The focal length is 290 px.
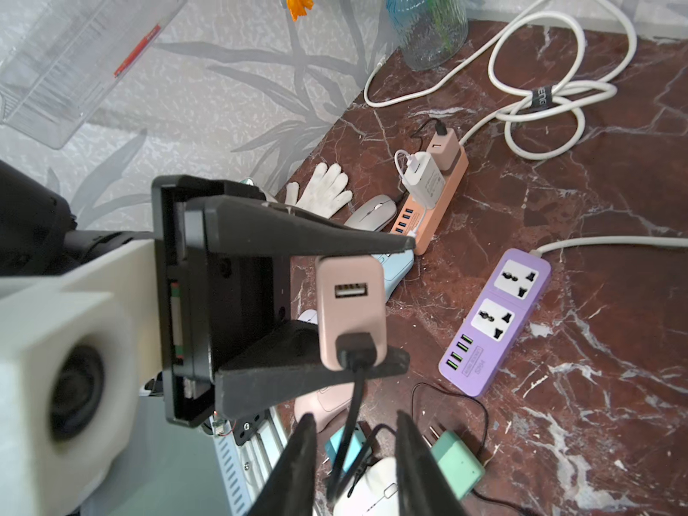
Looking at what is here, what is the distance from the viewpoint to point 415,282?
16.16 inches

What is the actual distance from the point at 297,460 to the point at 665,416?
346mm

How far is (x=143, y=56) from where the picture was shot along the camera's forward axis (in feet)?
1.587

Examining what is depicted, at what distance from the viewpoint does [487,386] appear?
0.999 ft

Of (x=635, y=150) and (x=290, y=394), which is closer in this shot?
(x=290, y=394)

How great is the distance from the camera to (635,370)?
0.261 m

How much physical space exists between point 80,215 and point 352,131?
0.538 meters

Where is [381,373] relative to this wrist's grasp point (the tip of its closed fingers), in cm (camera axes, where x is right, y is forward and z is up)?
(1.2, 2.4, 0.7)

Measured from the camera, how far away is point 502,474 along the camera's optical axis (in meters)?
0.285

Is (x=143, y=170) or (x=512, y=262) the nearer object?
(x=512, y=262)

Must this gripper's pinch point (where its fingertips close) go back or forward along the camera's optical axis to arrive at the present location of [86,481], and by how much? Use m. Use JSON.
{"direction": "back", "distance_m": 0.028}

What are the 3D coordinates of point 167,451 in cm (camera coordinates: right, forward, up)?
(-32.6, 54.9, -33.6)

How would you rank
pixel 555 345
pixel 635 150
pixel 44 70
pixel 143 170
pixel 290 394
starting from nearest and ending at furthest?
pixel 290 394, pixel 555 345, pixel 635 150, pixel 44 70, pixel 143 170

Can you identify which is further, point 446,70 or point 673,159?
point 446,70

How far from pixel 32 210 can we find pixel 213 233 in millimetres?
89

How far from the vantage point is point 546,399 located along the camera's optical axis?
288 millimetres

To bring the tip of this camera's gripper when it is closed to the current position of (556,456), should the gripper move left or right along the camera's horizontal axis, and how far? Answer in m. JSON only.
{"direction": "right", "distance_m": 0.199}

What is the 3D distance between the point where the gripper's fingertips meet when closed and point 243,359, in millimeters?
58

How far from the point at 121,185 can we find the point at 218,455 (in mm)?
486

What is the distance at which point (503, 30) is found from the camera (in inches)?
19.39

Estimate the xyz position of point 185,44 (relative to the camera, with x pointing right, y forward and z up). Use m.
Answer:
(-0.266, 0.500, 0.336)

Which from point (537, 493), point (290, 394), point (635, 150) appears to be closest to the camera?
point (290, 394)

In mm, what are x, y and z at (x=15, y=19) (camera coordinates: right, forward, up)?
(-432, 399, 294)

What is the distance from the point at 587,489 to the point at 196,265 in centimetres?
36.1

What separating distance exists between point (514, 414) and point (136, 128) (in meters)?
0.697

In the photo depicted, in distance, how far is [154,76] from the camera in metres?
0.503

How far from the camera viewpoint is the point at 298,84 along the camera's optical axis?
24.51 inches
